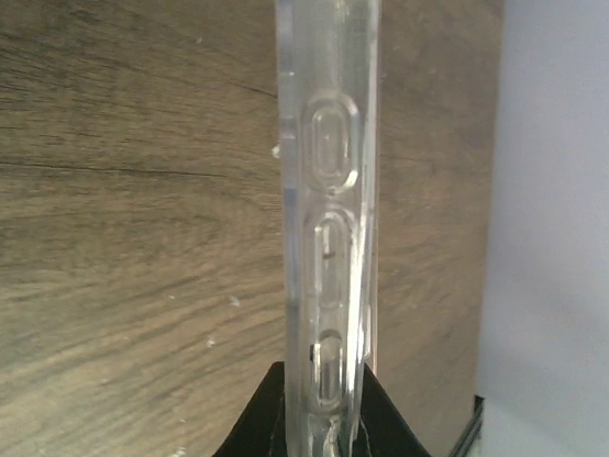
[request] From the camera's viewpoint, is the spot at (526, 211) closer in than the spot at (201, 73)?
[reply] no
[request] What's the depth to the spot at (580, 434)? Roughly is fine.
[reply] about 26 in
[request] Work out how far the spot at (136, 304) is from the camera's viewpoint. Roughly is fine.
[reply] about 7 in
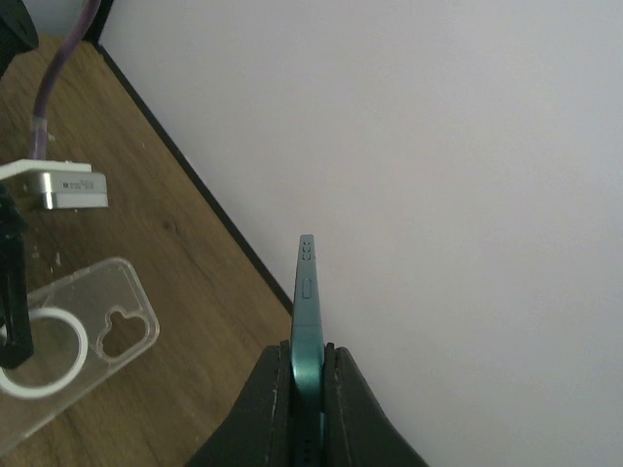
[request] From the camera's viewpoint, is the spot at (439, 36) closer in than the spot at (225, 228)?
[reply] yes
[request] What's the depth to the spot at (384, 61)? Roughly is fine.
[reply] about 18 in
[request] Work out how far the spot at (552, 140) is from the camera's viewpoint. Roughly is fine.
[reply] about 15 in
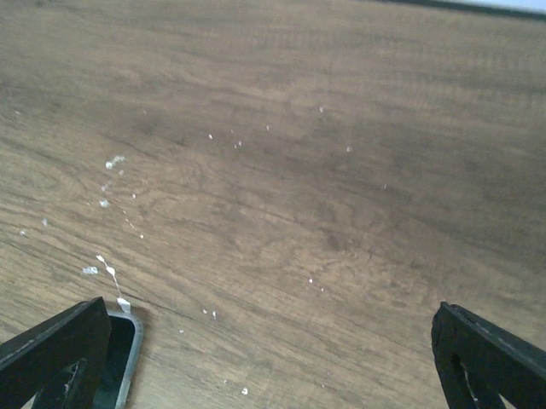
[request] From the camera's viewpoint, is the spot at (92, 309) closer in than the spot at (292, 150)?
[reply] yes
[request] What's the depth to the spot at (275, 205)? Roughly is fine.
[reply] about 12 in
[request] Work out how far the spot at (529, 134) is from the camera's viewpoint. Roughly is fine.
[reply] about 12 in
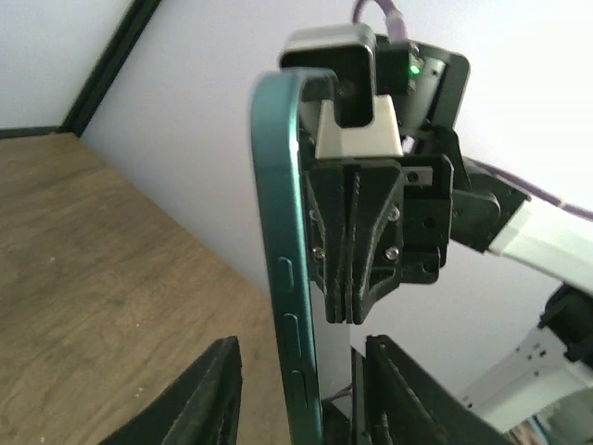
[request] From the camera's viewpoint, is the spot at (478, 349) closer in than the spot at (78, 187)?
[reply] no
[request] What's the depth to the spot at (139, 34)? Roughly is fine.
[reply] about 26 in
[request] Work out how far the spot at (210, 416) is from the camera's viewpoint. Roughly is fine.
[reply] about 3 in
